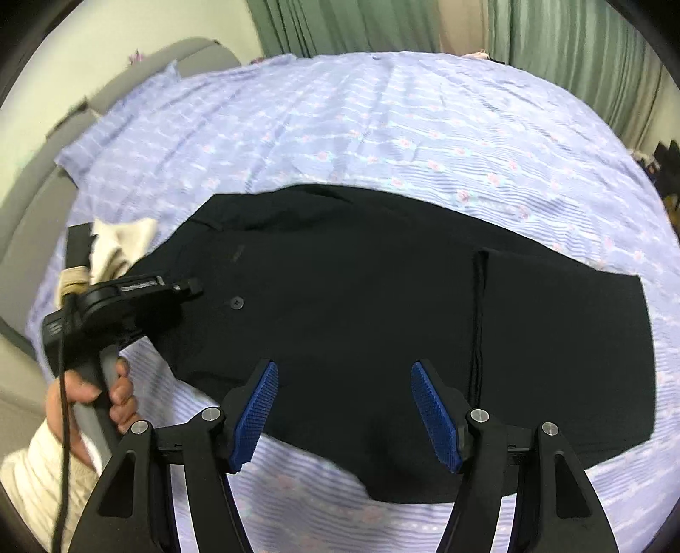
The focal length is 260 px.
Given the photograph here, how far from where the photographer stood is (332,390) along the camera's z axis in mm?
210

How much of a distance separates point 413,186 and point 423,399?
279mm

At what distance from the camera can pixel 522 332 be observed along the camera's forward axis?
204mm

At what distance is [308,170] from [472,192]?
0.230 meters

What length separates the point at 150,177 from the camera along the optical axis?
47.7 centimetres

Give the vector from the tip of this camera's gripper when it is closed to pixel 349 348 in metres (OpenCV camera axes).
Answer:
(0.003, 0.012, 0.094)

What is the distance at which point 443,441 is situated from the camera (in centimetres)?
7.1

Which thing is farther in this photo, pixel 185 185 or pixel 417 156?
pixel 185 185

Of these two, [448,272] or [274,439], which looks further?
[448,272]

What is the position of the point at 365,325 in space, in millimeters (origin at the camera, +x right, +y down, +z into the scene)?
(19, 29, 230)

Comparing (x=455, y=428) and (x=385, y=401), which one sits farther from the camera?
(x=385, y=401)

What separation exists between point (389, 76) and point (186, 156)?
0.549 metres

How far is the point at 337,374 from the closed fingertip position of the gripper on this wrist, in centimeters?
9.2

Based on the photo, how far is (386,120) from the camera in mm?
389

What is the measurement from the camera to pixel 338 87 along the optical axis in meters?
0.503

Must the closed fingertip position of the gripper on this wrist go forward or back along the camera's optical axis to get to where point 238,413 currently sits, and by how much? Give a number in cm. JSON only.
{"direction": "back", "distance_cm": 5.6}

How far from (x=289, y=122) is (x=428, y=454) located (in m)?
0.566

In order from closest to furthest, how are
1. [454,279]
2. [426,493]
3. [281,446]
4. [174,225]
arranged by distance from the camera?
[426,493] < [281,446] < [454,279] < [174,225]

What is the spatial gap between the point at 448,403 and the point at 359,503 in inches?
6.54

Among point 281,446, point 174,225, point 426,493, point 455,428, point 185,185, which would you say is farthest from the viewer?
point 185,185

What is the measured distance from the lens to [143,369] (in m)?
0.265

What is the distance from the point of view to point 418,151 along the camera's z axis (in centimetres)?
33.8

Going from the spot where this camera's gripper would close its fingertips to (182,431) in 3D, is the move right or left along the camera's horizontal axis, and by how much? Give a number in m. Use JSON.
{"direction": "left", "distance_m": 0.050}

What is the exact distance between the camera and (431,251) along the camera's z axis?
250mm

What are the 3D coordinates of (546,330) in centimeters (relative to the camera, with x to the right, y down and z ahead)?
(20.0, 3.7, 20.2)

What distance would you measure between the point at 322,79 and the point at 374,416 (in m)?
0.817

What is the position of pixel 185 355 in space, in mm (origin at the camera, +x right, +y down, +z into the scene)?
(-173, 68, 241)
